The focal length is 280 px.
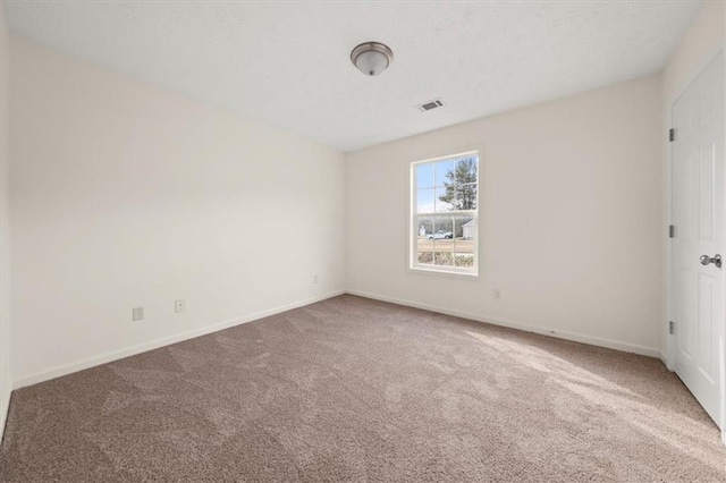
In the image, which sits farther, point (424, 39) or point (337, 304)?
point (337, 304)

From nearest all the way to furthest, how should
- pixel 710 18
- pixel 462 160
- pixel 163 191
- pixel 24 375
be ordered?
pixel 710 18, pixel 24 375, pixel 163 191, pixel 462 160

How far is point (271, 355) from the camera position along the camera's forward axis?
8.46 feet

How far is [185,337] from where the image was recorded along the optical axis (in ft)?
9.59

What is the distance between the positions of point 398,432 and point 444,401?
1.45 feet

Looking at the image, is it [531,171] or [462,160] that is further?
[462,160]

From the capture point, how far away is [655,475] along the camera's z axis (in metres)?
1.32

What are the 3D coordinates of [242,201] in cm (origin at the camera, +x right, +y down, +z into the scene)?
(-146, -49, 344)

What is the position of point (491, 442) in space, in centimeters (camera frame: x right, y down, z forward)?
(69, 108, 152)

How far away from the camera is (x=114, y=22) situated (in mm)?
1896

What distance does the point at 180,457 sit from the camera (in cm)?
142

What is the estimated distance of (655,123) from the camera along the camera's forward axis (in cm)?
246

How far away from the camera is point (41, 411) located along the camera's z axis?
1.77m

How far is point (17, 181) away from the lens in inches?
80.0

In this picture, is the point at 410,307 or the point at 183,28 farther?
the point at 410,307

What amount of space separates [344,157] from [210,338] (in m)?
3.39

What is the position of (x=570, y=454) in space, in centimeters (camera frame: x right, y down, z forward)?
(105, 108, 144)

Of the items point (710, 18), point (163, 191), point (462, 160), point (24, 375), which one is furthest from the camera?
point (462, 160)

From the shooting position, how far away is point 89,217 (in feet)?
7.68

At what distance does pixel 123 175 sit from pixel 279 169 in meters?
1.71

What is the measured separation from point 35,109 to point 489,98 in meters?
3.84

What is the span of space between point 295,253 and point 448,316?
2274mm

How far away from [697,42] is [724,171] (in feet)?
3.11
